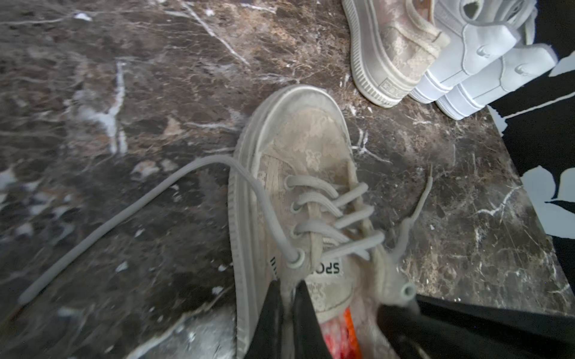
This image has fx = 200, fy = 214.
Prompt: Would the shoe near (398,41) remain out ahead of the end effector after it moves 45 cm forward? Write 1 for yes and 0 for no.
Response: 0

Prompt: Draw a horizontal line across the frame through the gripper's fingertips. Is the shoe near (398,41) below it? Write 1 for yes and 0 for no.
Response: 0.

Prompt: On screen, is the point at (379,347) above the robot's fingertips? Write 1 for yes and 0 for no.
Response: 0.

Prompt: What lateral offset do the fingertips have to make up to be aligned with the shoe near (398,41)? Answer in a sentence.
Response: The left-right offset of the shoe near (398,41) with respect to the end effector is 12.6 cm right.

